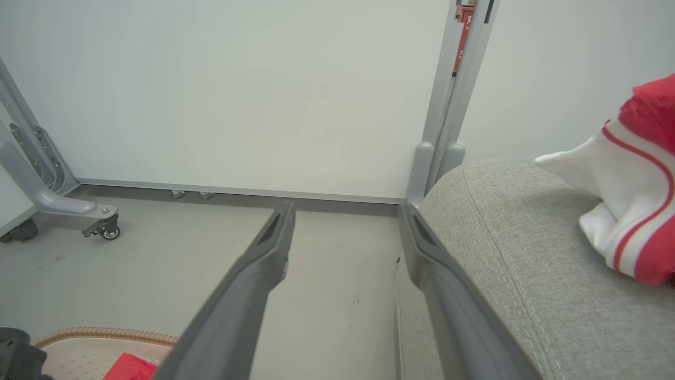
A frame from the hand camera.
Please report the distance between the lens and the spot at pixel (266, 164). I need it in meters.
0.632 meters

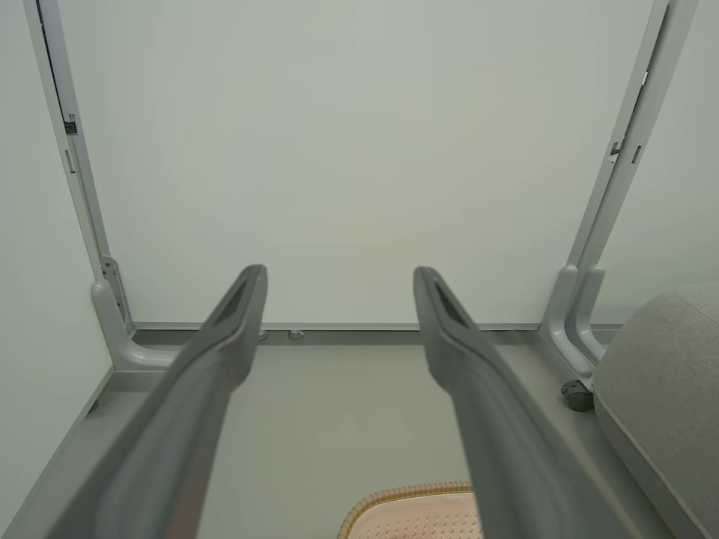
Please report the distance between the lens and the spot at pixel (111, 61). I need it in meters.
0.522 meters

